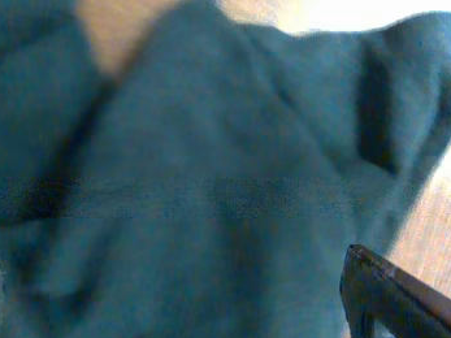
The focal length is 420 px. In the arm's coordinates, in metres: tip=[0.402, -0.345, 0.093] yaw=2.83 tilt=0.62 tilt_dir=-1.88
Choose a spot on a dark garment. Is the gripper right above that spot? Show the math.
Dark garment: pixel (169, 196)
Where the gripper would land: (172, 236)
Gap right in the picture ≈ -0.001 m
Gap up in the picture ≈ 0.014 m
Picture right, in the arm's axes = (cos(yaw), sin(yaw)) = (cos(2.83), sin(2.83)) = (-0.952, 0.307)
Picture up, in the arm's axes = (-sin(yaw), cos(yaw)) = (-0.307, -0.952)
Move = gap right · picture right + gap up · picture up = -0.001 · (-0.952, 0.307) + 0.014 · (-0.307, -0.952) = (-0.003, -0.014) m
New position = tip + move = (0.402, -0.345) + (-0.003, -0.014) = (0.399, -0.359) m
Length of the move = √((-0.003)² + (-0.014)²) = 0.014 m
Lined up (within 0.02 m)? 0.014 < 0.02, so yes
